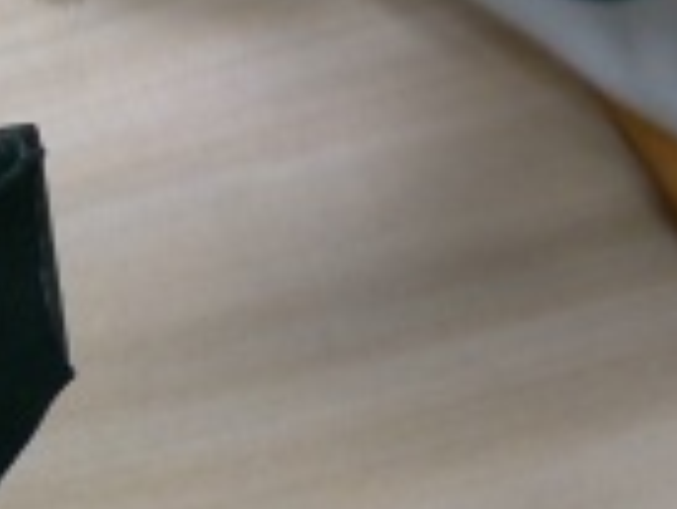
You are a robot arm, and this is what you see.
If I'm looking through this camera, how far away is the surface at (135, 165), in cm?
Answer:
20.1 cm
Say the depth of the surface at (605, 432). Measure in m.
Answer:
0.184 m
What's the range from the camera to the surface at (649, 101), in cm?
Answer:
16.1 cm
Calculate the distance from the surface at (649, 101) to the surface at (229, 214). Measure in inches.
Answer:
3.1 in
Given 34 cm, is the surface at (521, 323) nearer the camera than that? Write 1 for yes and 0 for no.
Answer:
1
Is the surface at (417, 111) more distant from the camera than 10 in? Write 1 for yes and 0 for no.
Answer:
0
